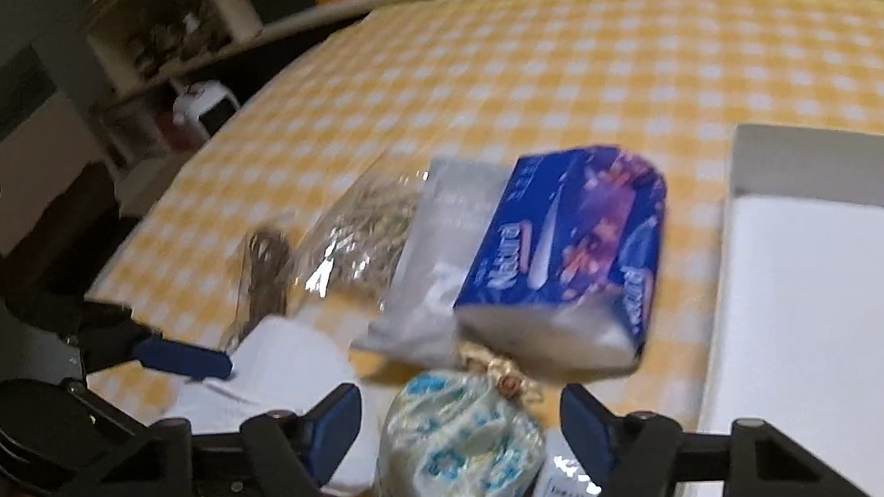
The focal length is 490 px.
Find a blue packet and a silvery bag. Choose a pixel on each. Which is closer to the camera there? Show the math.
Blue packet: pixel (561, 278), depth ≈ 21.8 cm
Silvery bag: pixel (461, 451), depth ≈ 18.0 cm
Comparison: 18.0 < 21.8
Answer: silvery bag
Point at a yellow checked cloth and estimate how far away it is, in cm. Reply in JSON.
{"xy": [652, 66], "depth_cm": 36.5}
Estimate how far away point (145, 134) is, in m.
1.319
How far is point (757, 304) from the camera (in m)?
0.217
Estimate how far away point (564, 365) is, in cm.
23.0
